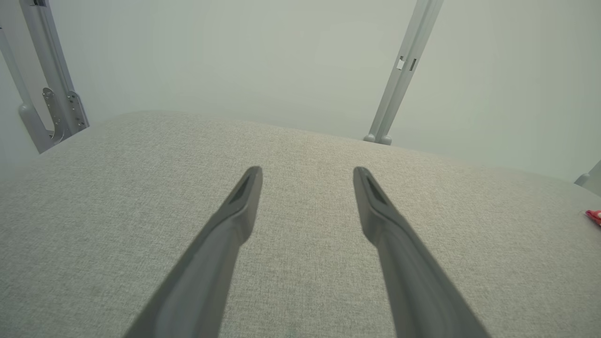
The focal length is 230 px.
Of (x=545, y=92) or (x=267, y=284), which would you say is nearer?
(x=267, y=284)

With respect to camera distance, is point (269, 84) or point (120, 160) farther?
point (269, 84)

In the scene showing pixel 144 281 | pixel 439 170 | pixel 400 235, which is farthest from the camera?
pixel 439 170

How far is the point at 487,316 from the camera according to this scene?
18.9 centimetres

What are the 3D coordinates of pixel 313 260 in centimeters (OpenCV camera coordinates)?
(1.2, 8.8, 20.6)

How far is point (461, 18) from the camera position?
1.851ft

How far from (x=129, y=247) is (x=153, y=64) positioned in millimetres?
597

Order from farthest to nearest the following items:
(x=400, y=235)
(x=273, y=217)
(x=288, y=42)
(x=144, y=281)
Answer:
(x=288, y=42) → (x=273, y=217) → (x=144, y=281) → (x=400, y=235)

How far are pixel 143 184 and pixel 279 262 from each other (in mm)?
169

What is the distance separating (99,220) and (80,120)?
690 mm

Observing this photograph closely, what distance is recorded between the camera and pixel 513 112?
2.304 feet

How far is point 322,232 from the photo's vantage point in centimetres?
23.2

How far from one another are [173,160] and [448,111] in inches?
30.37

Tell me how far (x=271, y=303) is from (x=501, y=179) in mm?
451

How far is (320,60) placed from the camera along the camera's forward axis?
638 millimetres

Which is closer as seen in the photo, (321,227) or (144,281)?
(144,281)

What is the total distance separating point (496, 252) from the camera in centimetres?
24.8

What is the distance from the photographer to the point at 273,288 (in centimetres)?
18.0

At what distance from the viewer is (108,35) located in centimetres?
55.5

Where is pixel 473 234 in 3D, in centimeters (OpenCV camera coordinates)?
(20.4, 8.6, 26.5)

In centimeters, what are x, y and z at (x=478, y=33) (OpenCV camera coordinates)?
(47.0, -34.2, 58.2)

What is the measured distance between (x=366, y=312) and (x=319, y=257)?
56mm

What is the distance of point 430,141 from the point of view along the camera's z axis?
2.538ft
